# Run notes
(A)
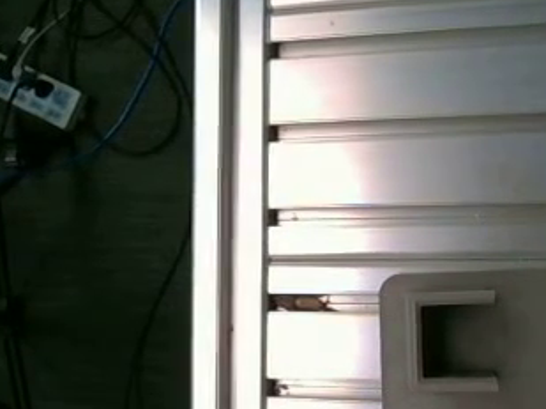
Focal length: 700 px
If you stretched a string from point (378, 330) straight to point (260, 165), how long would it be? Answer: It comes to 3.6 inches.
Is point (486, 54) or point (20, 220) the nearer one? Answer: Should be point (486, 54).
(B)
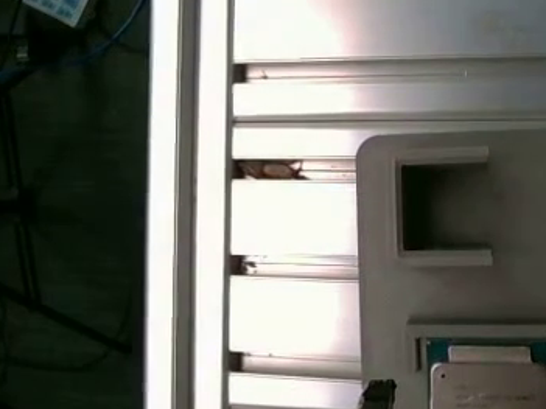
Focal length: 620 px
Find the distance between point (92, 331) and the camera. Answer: Looks like 45.0 inches.
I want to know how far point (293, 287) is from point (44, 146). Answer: Around 40.7 inches, point to point.
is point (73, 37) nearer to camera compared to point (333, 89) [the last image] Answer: No.
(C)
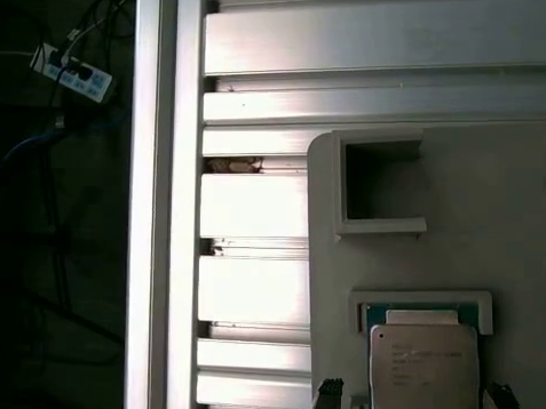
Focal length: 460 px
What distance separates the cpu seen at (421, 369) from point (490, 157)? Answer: approx 3.6 inches
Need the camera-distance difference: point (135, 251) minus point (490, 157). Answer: It's 1.3 inches farther away.
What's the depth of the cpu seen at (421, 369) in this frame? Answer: It's 6.7 inches away.
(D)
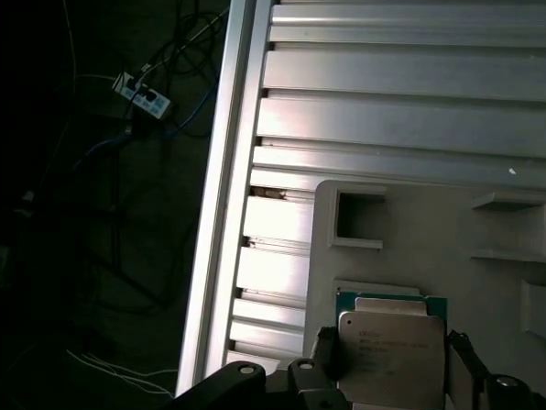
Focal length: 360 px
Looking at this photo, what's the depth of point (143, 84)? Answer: 44.4 inches or so.
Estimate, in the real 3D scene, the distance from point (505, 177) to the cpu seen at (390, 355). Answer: I'd say 6.4 inches.
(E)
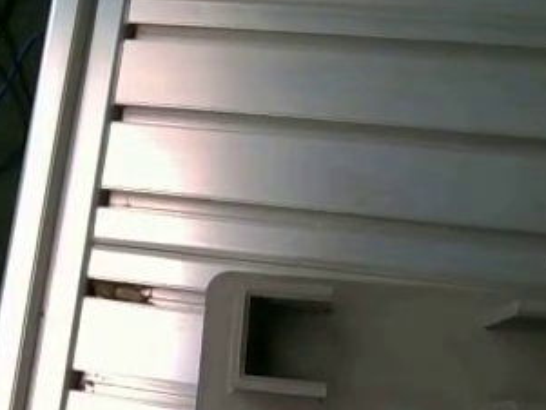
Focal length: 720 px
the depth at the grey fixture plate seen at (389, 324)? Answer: 10.8 inches.
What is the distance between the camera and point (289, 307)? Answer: About 10.6 inches from the camera.
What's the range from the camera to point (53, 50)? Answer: It's 12.0 inches away.
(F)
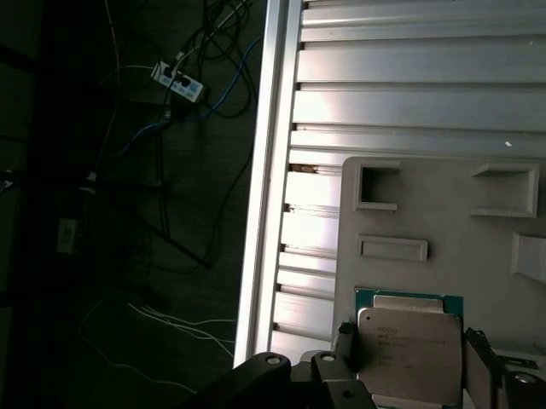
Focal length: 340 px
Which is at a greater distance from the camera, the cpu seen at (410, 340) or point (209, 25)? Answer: Probably point (209, 25).
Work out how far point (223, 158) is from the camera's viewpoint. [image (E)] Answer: 11.7 inches, roughly.
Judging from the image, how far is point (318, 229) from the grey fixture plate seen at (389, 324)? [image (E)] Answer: Approximately 1.8 inches.
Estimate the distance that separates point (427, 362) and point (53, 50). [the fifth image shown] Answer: I'd say 7.8 inches.
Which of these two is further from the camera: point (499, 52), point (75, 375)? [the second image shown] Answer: Point (75, 375) is farther.
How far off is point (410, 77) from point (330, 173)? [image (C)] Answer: Straight line: 2.2 inches.
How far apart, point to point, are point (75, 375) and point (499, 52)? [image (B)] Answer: Best guess: 42.9 inches.
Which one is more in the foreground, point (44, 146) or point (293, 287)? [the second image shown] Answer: I'd say point (293, 287).
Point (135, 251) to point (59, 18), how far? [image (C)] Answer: Estimated: 51.8 inches.
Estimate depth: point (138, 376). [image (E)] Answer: 10.8 inches from the camera.
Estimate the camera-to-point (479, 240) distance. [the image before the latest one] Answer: Somewhere near 11.4 inches.
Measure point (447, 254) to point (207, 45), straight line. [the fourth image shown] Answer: Close to 42.0 inches.
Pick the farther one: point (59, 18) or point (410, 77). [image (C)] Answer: Point (59, 18).
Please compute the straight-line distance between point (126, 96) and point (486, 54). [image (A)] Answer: They're about 39.1 inches apart.
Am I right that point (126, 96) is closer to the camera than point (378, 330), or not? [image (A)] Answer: No.
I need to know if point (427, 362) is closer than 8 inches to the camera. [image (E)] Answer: No.
